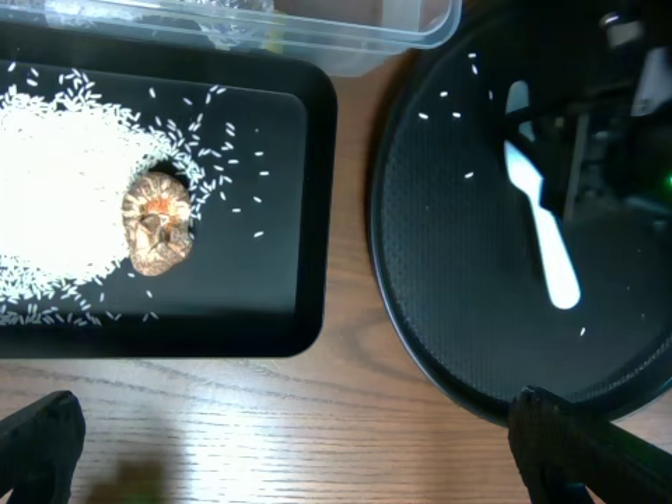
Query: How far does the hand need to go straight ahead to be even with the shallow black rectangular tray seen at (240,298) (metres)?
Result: 0.205 meters
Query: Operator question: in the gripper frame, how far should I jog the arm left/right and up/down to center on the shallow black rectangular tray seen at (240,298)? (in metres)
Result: left: 0.041 meters and down: 0.100 meters
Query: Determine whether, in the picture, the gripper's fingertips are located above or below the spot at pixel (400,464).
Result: above
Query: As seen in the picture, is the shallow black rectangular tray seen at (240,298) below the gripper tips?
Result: no
